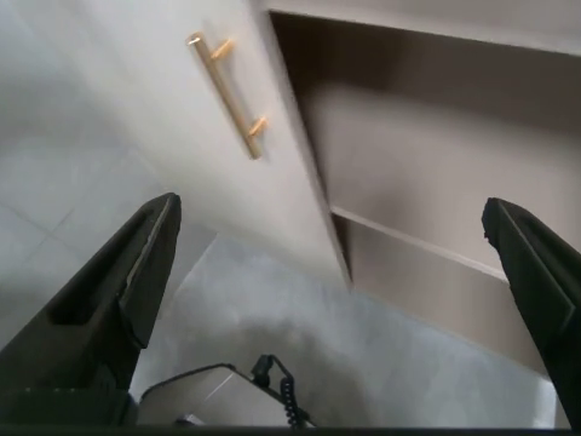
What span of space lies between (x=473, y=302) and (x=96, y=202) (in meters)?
0.696

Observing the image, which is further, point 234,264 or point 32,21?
point 234,264

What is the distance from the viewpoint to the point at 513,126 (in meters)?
0.515

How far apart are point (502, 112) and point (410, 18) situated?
362 mm

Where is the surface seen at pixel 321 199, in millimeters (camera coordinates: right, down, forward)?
(40, -25, 515)

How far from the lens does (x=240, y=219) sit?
0.769 meters

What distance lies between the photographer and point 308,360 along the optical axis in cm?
85.7

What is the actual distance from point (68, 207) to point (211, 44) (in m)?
0.498

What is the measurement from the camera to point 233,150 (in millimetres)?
516

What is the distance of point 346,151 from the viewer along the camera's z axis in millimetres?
567

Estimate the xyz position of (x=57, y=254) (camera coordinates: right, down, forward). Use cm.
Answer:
(-41.4, 6.5, 72.1)

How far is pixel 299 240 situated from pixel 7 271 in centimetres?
47.8

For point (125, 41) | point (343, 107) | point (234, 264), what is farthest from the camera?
point (234, 264)

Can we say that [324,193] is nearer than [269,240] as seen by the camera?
Yes

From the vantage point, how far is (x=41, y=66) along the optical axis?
600 millimetres

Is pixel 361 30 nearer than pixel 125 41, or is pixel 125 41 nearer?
pixel 125 41

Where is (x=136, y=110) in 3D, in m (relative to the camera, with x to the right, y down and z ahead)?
(-0.223, -0.156, 0.584)

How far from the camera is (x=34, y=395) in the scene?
6.2cm

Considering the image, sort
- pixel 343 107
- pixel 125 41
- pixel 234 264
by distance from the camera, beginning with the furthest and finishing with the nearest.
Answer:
pixel 234 264
pixel 343 107
pixel 125 41

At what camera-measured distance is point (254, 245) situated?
887 millimetres

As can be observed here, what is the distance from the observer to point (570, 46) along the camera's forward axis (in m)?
0.205

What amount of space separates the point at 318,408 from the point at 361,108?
0.592 meters

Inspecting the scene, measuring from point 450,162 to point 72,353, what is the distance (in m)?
0.517
